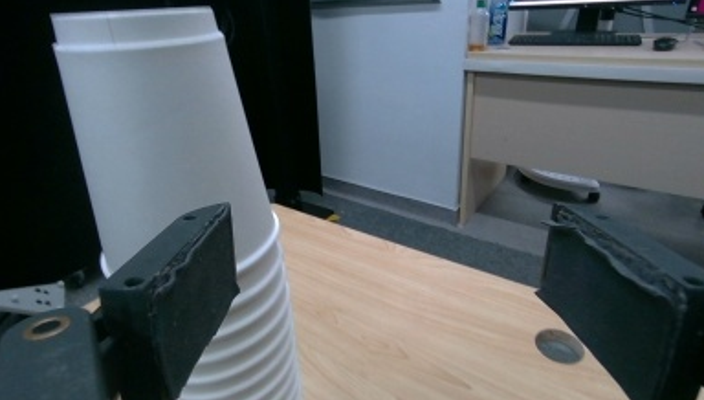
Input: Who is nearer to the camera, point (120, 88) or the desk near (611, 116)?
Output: point (120, 88)
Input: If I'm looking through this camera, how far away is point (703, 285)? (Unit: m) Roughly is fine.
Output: 0.06 m
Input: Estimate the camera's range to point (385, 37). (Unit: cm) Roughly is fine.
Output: 163 cm
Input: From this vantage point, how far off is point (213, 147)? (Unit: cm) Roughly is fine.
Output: 17 cm
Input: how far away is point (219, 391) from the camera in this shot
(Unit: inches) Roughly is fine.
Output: 8 in
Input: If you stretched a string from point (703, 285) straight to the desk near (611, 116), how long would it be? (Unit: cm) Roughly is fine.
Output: 146 cm
